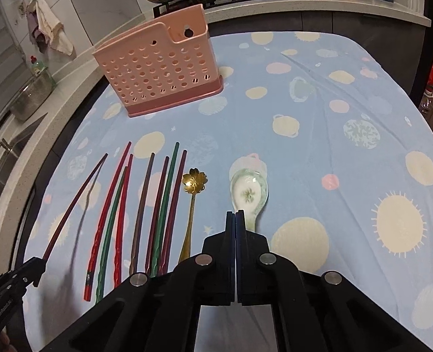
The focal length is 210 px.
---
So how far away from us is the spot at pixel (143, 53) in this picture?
25.4 cm
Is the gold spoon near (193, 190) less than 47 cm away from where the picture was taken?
yes
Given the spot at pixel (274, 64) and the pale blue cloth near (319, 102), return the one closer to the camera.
the pale blue cloth near (319, 102)
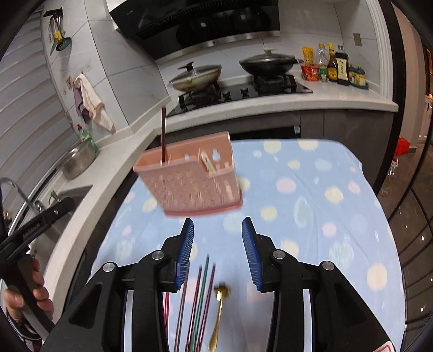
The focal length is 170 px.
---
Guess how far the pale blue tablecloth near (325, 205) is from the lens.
28.8 cm
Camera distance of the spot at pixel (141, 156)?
32.3 cm
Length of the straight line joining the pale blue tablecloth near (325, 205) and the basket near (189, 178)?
27.2 cm
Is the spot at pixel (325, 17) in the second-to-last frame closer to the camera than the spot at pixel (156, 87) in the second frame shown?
yes
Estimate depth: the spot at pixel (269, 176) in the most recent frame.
39.1 cm
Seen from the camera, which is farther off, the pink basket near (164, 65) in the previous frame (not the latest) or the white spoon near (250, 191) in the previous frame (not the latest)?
the pink basket
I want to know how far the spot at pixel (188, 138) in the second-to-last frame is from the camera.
27.6 cm
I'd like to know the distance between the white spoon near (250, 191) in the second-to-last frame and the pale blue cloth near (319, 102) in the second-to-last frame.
17.0 cm
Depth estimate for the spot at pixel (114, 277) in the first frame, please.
18.9 cm
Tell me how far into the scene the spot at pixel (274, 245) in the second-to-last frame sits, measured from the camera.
17.0 cm
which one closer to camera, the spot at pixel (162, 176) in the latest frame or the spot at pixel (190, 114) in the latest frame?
the spot at pixel (162, 176) in the latest frame
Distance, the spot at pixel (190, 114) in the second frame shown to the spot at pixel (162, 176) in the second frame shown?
54.7 cm
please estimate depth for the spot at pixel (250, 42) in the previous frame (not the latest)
40.3 cm
